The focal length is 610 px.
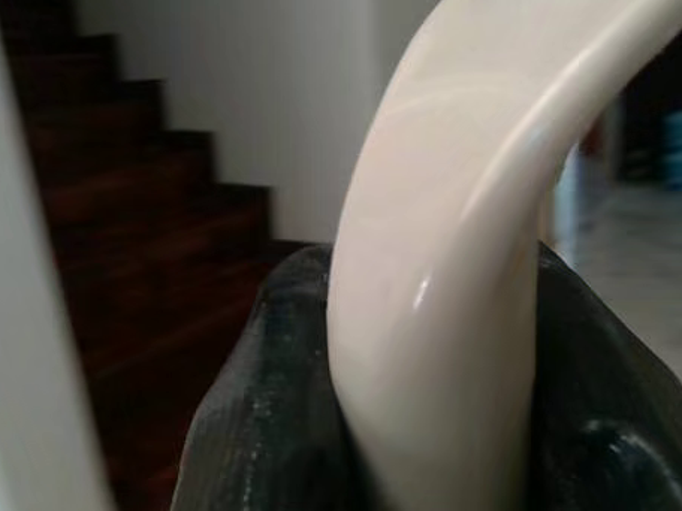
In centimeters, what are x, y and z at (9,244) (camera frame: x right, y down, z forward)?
(-45.0, -1.6, 82.1)

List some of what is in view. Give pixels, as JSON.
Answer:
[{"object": "dustpan", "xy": [489, 232]}]

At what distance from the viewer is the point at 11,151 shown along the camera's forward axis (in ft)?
2.682

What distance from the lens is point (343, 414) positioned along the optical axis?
63mm

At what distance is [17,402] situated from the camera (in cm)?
85.1

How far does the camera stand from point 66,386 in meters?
0.905

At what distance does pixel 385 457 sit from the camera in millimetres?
60

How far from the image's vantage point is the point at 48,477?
905 millimetres

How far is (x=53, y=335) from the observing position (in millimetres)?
877

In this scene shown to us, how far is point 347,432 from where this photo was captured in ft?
0.207

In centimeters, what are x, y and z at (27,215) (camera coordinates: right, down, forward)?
(-43.3, -5.5, 83.4)
